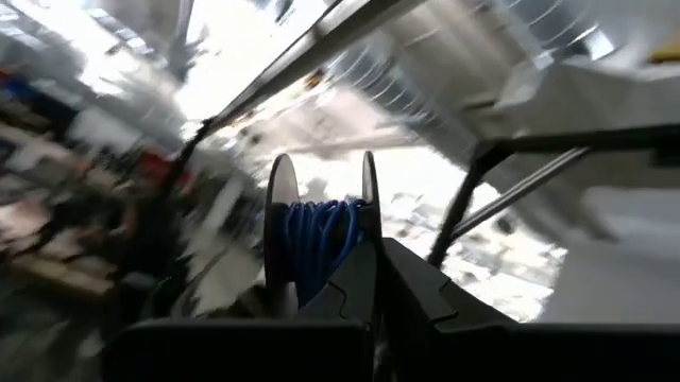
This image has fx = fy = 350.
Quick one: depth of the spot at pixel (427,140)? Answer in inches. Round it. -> Its depth is about 122 inches.
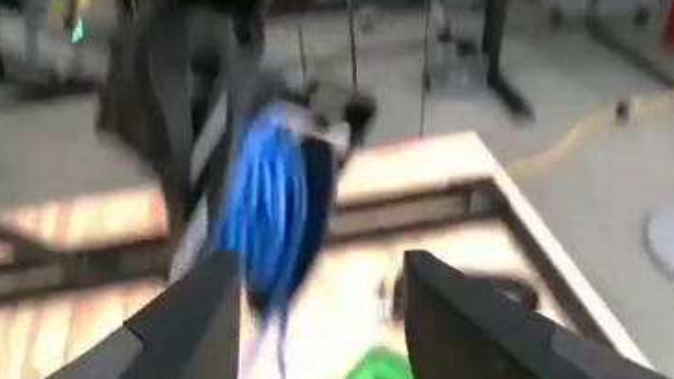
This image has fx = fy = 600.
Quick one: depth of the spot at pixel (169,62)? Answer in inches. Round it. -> Its depth is about 9 inches.
